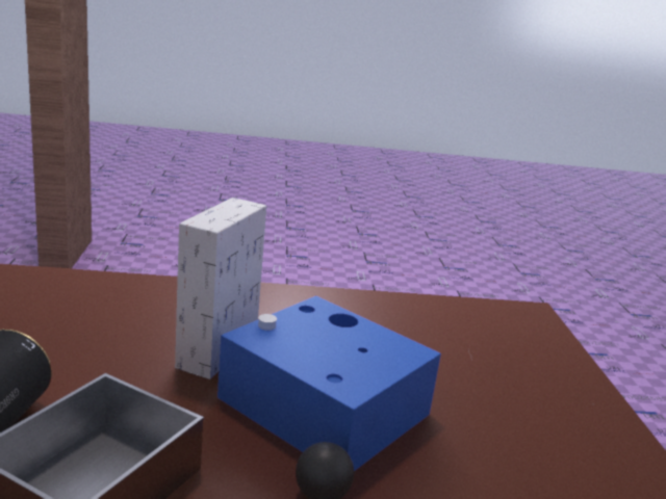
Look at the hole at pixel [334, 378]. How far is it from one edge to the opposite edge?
1.3 cm

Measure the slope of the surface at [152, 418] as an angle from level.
90°

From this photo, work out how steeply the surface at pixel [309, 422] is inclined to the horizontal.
90°

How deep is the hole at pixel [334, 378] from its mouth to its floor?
0.3 cm

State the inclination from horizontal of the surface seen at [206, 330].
90°

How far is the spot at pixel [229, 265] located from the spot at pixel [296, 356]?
10.9 cm

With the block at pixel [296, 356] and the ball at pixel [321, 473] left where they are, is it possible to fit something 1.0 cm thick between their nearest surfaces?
no

